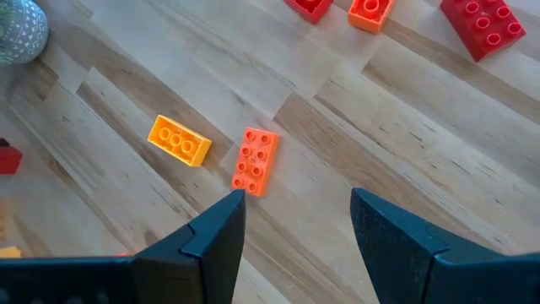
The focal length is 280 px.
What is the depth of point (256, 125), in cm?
29.6
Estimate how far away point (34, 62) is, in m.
0.387
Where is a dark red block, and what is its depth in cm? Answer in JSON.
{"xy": [488, 28], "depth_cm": 22.8}
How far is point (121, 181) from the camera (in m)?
0.335
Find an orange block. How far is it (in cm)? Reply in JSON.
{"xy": [259, 143], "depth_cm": 27.3}
